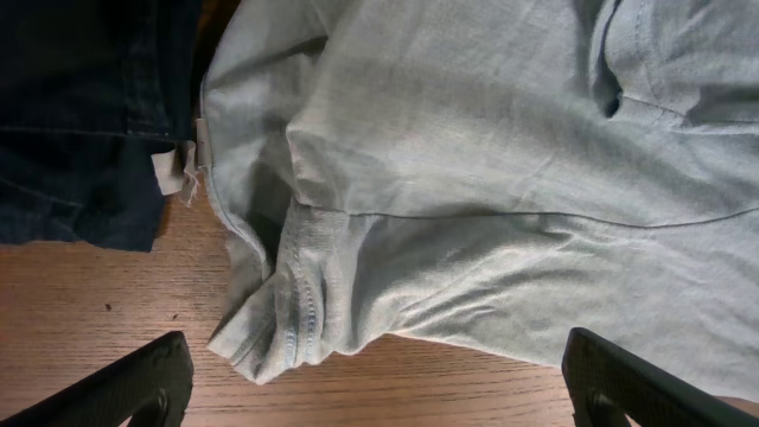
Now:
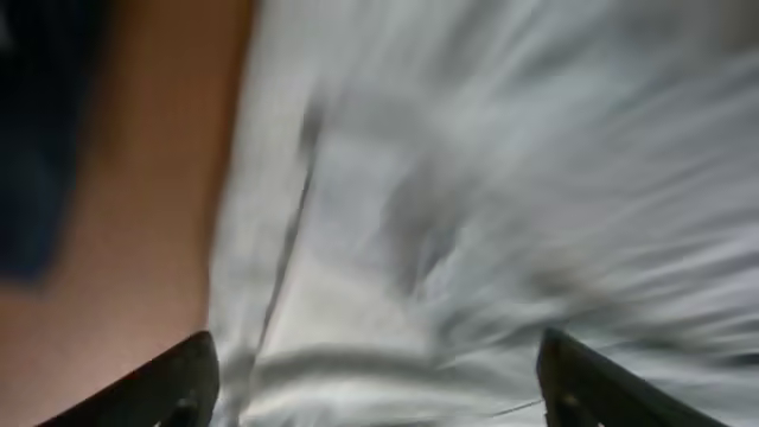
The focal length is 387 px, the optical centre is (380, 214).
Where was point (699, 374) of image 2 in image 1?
out of view
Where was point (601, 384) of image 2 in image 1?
on the gripper
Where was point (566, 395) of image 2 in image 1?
on the gripper
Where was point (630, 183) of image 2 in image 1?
out of view
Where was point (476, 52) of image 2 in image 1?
out of view
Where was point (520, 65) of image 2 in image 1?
out of view
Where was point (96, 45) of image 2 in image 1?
out of view
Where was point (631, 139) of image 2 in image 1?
out of view
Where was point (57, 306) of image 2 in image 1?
[166, 270]
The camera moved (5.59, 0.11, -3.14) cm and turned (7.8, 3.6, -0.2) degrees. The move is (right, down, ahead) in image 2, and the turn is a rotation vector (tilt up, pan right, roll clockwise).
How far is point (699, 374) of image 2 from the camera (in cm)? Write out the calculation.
Match in image 1: out of view, so can't triangulate
Depth ≈ 23.2 cm
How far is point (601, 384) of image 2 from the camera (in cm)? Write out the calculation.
Match in image 1: it moves with the camera, so can't triangulate
Depth ≈ 6.9 cm
